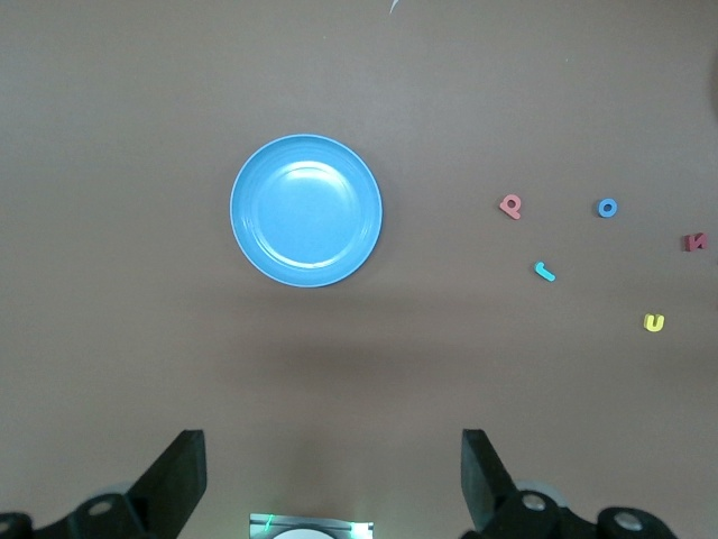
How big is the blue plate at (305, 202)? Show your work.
Physical size ≈ 19.6 cm
Opposite edges: (271, 142), (340, 278)
Size in pixels = √((340 - 271)² + (278 - 142)²) = 153 px
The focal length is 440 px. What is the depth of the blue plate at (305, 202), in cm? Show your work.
Distance = focal length · physical size / size in pixels = 440 · 19.6 / 153 = 56.4 cm
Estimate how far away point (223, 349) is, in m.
0.629
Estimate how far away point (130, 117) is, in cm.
56.7
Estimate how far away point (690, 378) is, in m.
0.634
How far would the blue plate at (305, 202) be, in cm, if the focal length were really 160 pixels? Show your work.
Distance = focal length · physical size / size in pixels = 160 · 19.6 / 153 = 20.5 cm
